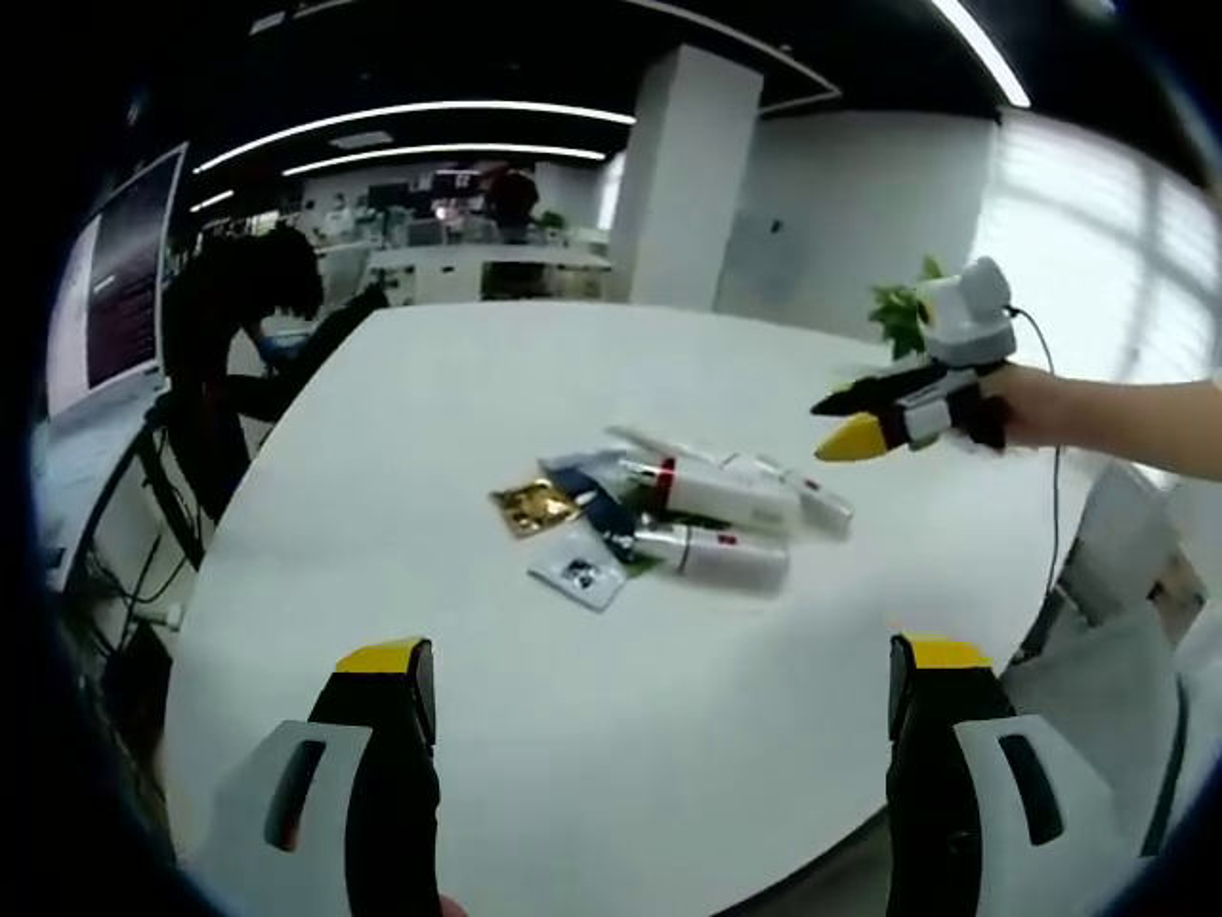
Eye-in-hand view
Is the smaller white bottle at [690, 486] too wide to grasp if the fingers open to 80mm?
nope

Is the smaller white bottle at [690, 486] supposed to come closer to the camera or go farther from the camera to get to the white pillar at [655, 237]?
farther

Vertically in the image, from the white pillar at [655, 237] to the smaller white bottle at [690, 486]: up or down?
down

